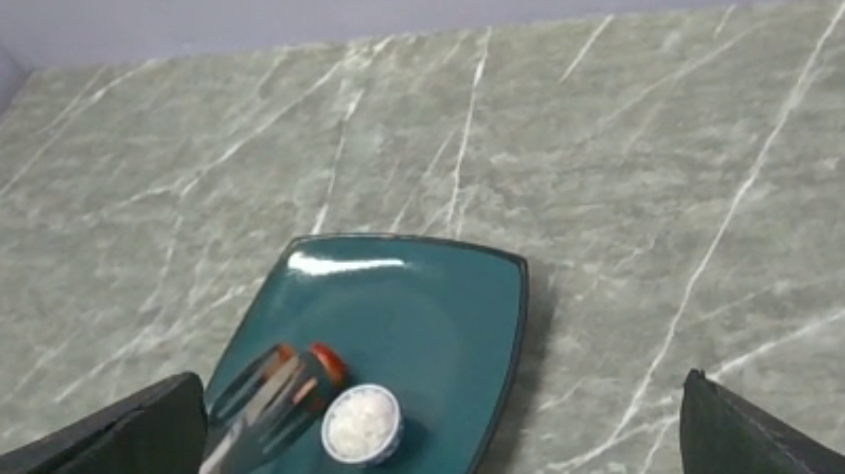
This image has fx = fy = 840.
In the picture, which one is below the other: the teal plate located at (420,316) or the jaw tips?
the jaw tips

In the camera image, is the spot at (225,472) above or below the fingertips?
below

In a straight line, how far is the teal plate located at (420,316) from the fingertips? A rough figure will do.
~32 centimeters

